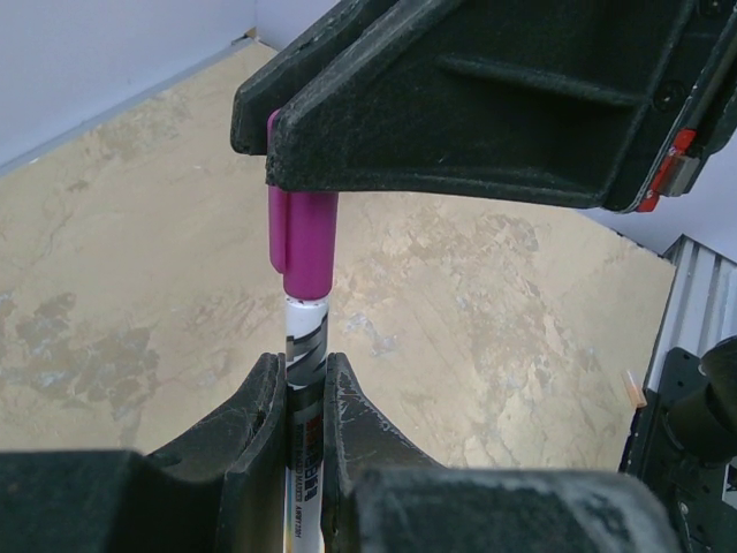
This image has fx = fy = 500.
1. What's the depth to the spot at (135, 186)? I need it in centimeters. Roughly is fine.
The image puts the spot at (135, 186) at a depth of 56cm.
2. How much more depth does the spot at (501, 281) have than the spot at (591, 24)? I need it in centimeters. Roughly is fine.
The difference in camera distance, the spot at (501, 281) minus the spot at (591, 24), is 48cm.
3. Tell me the distance between the camera and the spot at (47, 463). I need it in centimeters. Roughly is fine.
The spot at (47, 463) has a depth from the camera of 3cm.
4. Tell me how far into the scene the spot at (469, 317) sits, measured from the camera. I need it in centimeters. Roughly is fine.
The z-distance from the camera to the spot at (469, 317) is 55cm.
5. Tell me the distance from the viewpoint to the spot at (689, 451). I need it in centimeters. Roughly is fine.
The camera sees the spot at (689, 451) at a depth of 48cm.
6. Roughly how far is the spot at (501, 281) from the spot at (47, 463) in the actual scene? I need it in centimeters. Roughly is fine.
The actual distance between the spot at (501, 281) and the spot at (47, 463) is close to 59cm.
